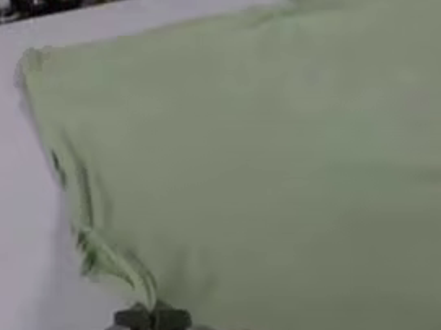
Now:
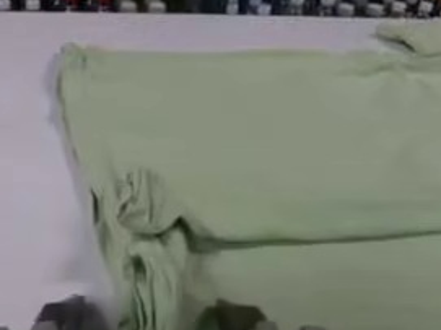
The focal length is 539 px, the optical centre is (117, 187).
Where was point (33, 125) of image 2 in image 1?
[12, 118]
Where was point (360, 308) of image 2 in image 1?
[227, 193]
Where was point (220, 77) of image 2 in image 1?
[145, 52]
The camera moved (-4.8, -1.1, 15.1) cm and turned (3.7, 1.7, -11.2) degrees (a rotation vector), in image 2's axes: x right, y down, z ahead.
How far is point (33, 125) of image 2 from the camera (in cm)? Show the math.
Same point in image 1: (12, 118)
Lens distortion: small
Without the rotation = (12, 118) rotated by (-3.7, -1.7, 11.2) degrees = (8, 132)
Disparity in x = 8 - 33 = -25 px
Pixels from centre = 8 - 117 = -109 px
Depth = (focal length * move right - pixels from centre * move ahead) / disparity = (539 * (-4.8) - (-109) * 15.1) / (-25) = (-2587.2 - (-1645.9)) / (-25) = -941.3 / (-25) = 37.7 cm
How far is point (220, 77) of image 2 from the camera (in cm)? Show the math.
Same point in image 1: (145, 52)
Lens distortion: small
Without the rotation = (145, 52) rotated by (-3.7, -1.7, 11.2) degrees = (151, 95)
Disparity in x = 151 - 220 = -69 px
Pixels from centre = 151 - 117 = 34 px
Depth = (focal length * move right - pixels from centre * move ahead) / disparity = (539 * (-4.8) - 34 * 15.1) / (-69) = (-2587.2 - 513.4) / (-69) = -3100.6 / (-69) = 44.9 cm
